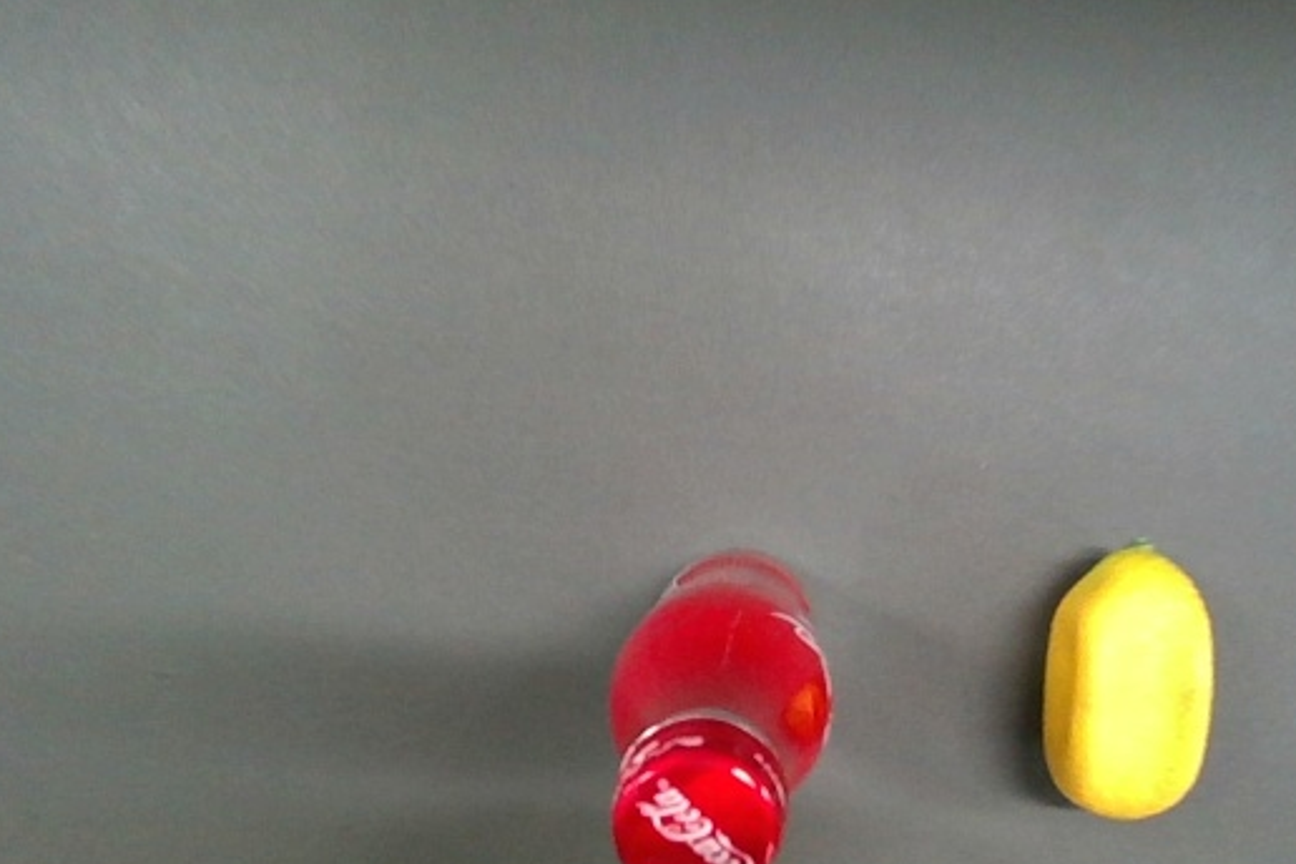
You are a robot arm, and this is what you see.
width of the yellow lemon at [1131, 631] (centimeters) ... 5.0
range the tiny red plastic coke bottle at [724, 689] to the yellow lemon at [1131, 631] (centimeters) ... 16.7
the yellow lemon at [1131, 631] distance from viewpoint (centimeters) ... 29.6
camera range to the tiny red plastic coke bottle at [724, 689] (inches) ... 7.0
